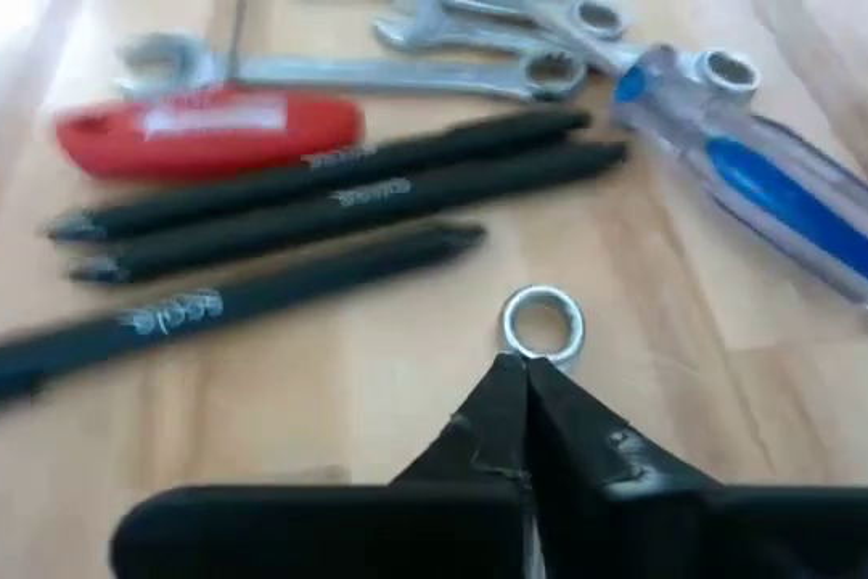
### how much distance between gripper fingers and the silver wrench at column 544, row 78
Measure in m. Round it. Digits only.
0.10

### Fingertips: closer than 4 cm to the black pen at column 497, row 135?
no

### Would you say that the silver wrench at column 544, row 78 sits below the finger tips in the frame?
no

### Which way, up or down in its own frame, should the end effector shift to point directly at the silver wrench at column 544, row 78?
up

